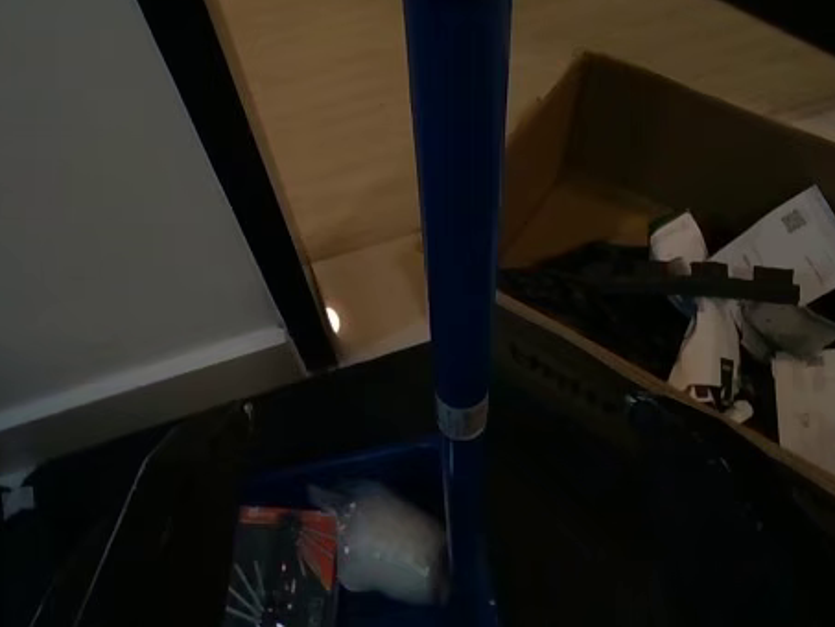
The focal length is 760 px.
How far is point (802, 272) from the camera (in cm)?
64.6
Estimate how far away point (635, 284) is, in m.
0.67
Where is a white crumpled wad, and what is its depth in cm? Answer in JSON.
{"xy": [391, 546], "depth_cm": 59.3}
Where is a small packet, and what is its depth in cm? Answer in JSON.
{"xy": [279, 581], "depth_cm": 61.6}
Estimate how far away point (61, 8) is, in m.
0.38
